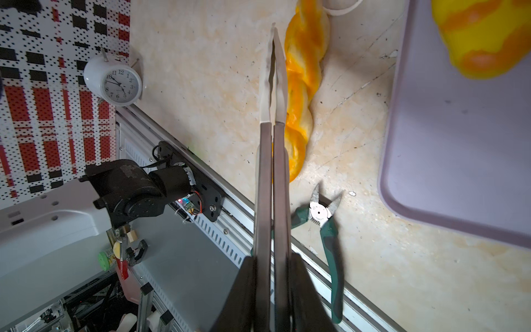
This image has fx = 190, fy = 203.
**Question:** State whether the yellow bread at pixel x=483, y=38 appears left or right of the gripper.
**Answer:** right

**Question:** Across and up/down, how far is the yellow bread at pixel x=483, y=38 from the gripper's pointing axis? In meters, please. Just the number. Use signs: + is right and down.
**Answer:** (0.147, -0.102)

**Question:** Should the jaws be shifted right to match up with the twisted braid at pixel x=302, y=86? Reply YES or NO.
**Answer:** YES

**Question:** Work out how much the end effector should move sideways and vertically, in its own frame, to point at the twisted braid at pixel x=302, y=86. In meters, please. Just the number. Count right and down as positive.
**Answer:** (0.039, -0.065)

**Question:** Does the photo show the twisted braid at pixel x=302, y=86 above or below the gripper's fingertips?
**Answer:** above

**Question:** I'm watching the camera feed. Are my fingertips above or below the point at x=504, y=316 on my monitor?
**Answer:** above

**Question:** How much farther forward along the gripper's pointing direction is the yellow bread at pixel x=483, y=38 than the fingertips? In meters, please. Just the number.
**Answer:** 0.084

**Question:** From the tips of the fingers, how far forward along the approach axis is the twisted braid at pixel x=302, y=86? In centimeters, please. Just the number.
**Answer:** 15.7

